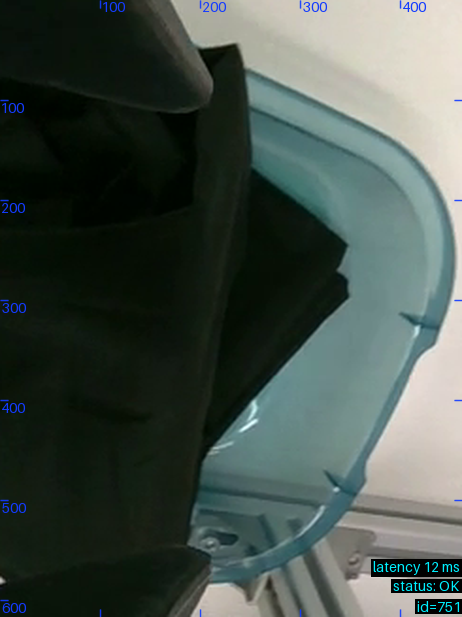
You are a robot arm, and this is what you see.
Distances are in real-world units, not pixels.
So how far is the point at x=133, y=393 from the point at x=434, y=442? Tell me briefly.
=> Somewhere around 12.2 in.
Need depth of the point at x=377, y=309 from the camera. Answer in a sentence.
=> The point at x=377, y=309 sits about 15.3 in away.
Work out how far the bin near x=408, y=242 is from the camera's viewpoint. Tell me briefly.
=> Roughly 14.3 in from the viewpoint.
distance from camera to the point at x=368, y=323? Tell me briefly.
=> Maybe 15.6 in.
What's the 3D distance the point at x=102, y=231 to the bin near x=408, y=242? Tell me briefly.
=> Somewhere around 7.3 in.
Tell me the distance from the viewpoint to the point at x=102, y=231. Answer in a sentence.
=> I'd say 9.0 in.
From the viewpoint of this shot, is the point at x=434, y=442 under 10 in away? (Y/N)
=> N
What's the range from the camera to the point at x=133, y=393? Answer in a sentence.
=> That's 10.0 in.
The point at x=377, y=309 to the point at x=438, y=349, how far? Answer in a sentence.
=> That's roughly 4.2 in.
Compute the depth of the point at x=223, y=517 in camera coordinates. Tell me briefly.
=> About 17.2 in.
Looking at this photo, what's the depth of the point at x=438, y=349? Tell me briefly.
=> 18.6 in or so.
